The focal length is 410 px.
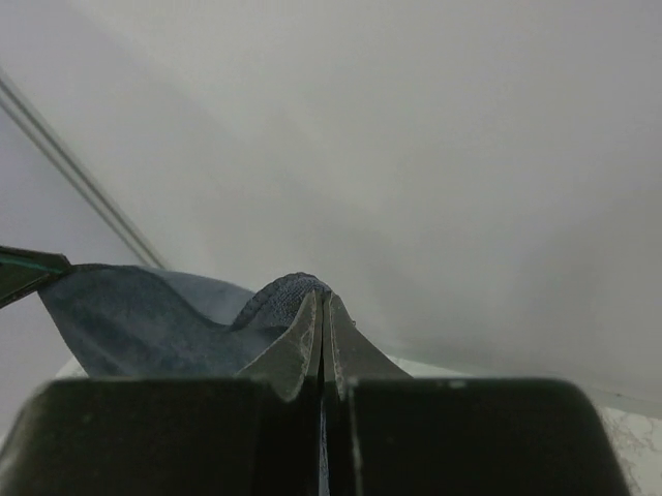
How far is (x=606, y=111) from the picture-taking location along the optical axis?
27.0 centimetres

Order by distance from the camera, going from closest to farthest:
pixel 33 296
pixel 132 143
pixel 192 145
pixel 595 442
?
pixel 595 442 < pixel 192 145 < pixel 132 143 < pixel 33 296

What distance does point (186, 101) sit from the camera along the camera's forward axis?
0.46 metres

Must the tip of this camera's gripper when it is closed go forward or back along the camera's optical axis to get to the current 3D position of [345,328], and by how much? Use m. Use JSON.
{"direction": "back", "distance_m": 0.038}

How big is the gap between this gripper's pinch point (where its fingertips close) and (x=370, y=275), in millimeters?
384

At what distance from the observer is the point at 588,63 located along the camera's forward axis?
25.6 cm

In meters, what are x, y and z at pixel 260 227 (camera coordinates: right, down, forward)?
(-0.098, -0.030, 0.575)

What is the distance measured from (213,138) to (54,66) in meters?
0.26

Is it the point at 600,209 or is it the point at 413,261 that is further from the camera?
the point at 413,261

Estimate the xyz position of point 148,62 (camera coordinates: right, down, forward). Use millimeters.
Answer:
(-201, -208, 446)

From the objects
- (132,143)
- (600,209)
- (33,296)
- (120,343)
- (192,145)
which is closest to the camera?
(120,343)

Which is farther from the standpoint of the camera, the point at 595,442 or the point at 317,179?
the point at 317,179

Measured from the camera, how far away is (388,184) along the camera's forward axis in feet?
1.33

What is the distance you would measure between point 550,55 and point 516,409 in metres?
0.30

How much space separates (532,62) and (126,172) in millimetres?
596

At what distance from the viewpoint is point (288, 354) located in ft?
0.30

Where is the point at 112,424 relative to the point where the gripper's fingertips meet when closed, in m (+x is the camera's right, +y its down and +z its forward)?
(-0.016, -0.007, -0.117)

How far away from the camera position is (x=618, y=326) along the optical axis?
1.288ft

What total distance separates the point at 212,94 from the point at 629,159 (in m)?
0.38

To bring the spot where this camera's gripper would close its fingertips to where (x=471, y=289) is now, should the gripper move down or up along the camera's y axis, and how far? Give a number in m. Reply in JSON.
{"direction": "down", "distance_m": 0.026}

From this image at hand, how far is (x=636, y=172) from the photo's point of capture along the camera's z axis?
288 millimetres

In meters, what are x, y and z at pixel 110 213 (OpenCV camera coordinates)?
(-0.414, -0.068, 0.758)

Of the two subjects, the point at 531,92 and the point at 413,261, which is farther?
the point at 413,261

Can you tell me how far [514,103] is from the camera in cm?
29.4

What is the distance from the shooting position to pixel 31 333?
2.260 feet

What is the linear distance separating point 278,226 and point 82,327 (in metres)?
0.30

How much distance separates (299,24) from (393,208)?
19.4 centimetres
